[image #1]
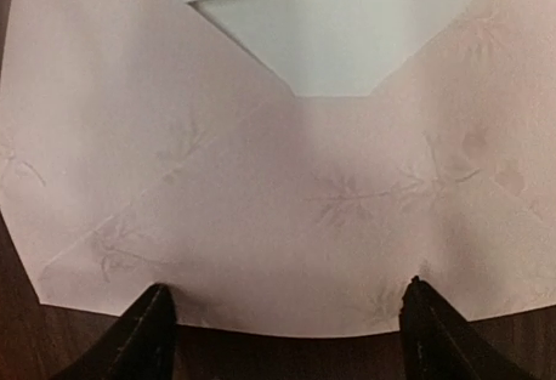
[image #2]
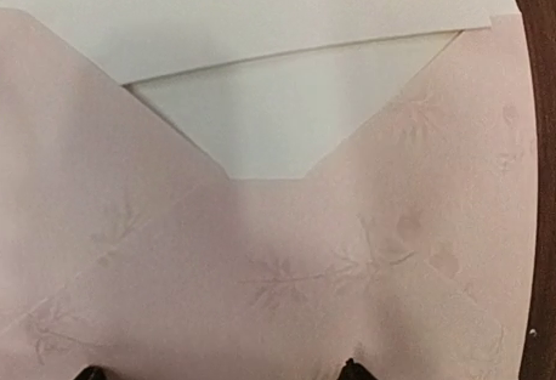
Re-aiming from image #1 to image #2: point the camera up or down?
up
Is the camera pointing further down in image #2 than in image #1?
no
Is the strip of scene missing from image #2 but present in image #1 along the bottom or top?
bottom
